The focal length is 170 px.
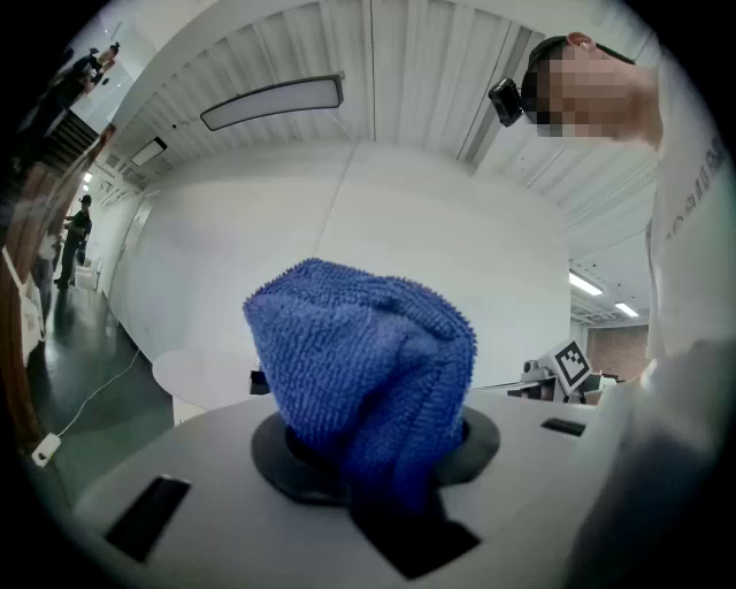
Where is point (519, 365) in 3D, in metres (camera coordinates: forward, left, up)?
(0.816, -0.917, -0.447)

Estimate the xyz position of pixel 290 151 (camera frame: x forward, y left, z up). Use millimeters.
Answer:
(1228, 702, 1267)

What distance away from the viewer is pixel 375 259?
0.991 metres

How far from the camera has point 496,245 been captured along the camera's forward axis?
0.962 m

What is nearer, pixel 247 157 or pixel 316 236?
pixel 316 236

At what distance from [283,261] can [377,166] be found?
96.6cm

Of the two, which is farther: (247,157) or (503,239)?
(247,157)

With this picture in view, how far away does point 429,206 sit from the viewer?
1.038 m

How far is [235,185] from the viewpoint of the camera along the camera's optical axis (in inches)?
47.28

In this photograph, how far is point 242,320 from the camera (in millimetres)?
966

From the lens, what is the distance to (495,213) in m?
1.008

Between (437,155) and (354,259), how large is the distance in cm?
111.3

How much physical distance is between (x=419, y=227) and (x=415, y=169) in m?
0.515

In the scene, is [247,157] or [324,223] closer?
[324,223]

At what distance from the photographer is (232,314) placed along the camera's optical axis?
3.199ft

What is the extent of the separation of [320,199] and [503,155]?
56.00 inches

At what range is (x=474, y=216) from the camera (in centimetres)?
100.8
